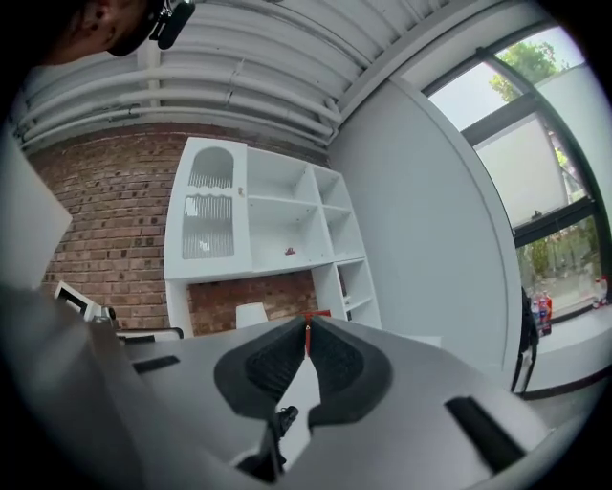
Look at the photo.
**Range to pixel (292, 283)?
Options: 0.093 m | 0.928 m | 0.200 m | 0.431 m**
0.928 m

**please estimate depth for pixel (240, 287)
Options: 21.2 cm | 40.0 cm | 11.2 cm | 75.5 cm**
75.5 cm

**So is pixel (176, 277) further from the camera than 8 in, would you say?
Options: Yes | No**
Yes

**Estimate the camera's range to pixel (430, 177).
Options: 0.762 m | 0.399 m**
0.762 m

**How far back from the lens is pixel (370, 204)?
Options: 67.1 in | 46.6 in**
46.6 in

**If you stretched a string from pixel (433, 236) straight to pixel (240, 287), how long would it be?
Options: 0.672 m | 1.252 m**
1.252 m

